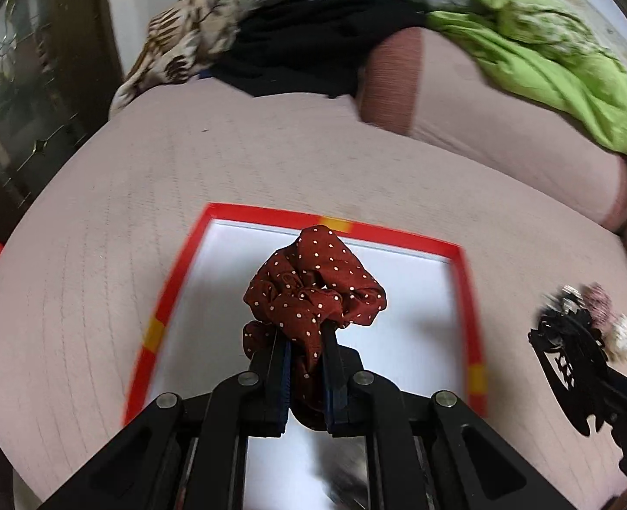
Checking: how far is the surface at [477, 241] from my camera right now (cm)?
29.0 centimeters
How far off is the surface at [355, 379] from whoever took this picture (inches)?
3.0 inches
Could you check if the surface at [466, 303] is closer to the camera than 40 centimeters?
yep
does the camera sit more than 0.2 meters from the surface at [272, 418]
nope
